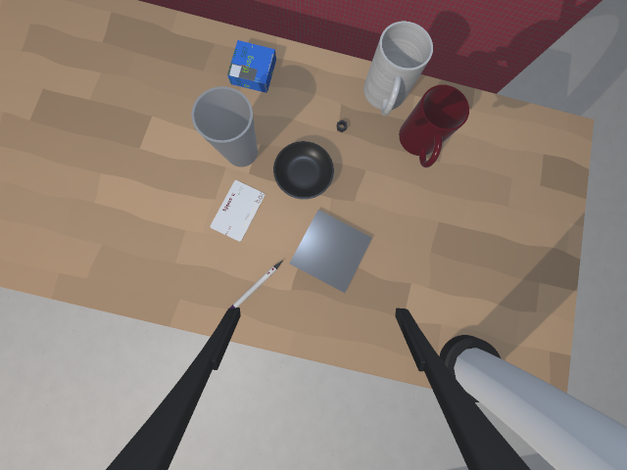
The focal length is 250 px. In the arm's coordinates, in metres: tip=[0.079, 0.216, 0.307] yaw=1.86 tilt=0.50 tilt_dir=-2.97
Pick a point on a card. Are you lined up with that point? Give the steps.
Card: at (237, 211)
Going straight down, the gripper lands at: (306, 281)
Gap right in the image ≈ -0.109 m
Gap up in the image ≈ 0.110 m
Image right, in the arm's axes = (cos(yaw), sin(yaw)) = (cos(1.86), sin(1.86)) = (-0.285, 0.958)
Image up, in the arm's axes = (-sin(yaw), cos(yaw)) = (-0.958, -0.285)
Move = gap right × image right + gap up × image up = -0.109 × (-0.285, 0.958) + 0.110 × (-0.958, -0.285) = (-0.074, -0.136) m
Target = tip + move = (0.079, 0.216) + (-0.074, -0.136) = (0.005, 0.080) m
Length of the move = √((-0.074)² + (-0.136)²) = 0.155 m
Lined up (within 0.02 m)? 0.155 ≥ 0.02, so no
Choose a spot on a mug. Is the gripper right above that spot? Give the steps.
Mug: at (440, 113)
Going straight down, the gripper lands at: (306, 281)
Gap right in the image ≈ 0.212 m
Gap up in the image ≈ 0.268 m
Image right, in the arm's axes = (cos(yaw), sin(yaw)) = (cos(1.86), sin(1.86)) = (-0.285, 0.958)
Image up, in the arm's axes = (-sin(yaw), cos(yaw)) = (-0.958, -0.285)
Move = gap right × image right + gap up × image up = 0.212 × (-0.285, 0.958) + 0.268 × (-0.958, -0.285) = (-0.317, 0.127) m
Target = tip + move = (0.079, 0.216) + (-0.317, 0.127) = (-0.238, 0.343) m
Length of the move = √((-0.317)² + 0.127²) = 0.341 m
Lined up (within 0.02 m)? 0.341 ≥ 0.02, so no
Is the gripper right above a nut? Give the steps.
Nut: at (342, 122)
Going straight down, the gripper lands at: (306, 281)
Gap right in the image ≈ 0.059 m
Gap up in the image ≈ 0.261 m
Image right, in the arm's axes = (cos(yaw), sin(yaw)) = (cos(1.86), sin(1.86)) = (-0.285, 0.958)
Image up, in the arm's axes = (-sin(yaw), cos(yaw)) = (-0.958, -0.285)
Move = gap right × image right + gap up × image up = 0.059 × (-0.285, 0.958) + 0.261 × (-0.958, -0.285) = (-0.267, -0.018) m
Target = tip + move = (0.079, 0.216) + (-0.267, -0.018) = (-0.188, 0.198) m
Length of the move = √((-0.267)² + (-0.018)²) = 0.268 m
Lined up (within 0.02 m)? 0.268 ≥ 0.02, so no
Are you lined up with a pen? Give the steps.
Pen: at (256, 286)
Going straight down, the gripper lands at: (306, 281)
Gap right in the image ≈ -0.075 m
Gap up in the image ≈ -0.007 m
Image right, in the arm's axes = (cos(yaw), sin(yaw)) = (cos(1.86), sin(1.86)) = (-0.285, 0.958)
Image up, in the arm's axes = (-sin(yaw), cos(yaw)) = (-0.958, -0.285)
Move = gap right × image right + gap up × image up = -0.075 × (-0.285, 0.958) + (-0.007) × (-0.958, -0.285) = (0.028, -0.070) m
Target = tip + move = (0.079, 0.216) + (0.028, -0.070) = (0.107, 0.146) m
Length of the move = √(0.028² + (-0.070)²) = 0.075 m
Lined up (within 0.02 m)? 0.075 ≥ 0.02, so no
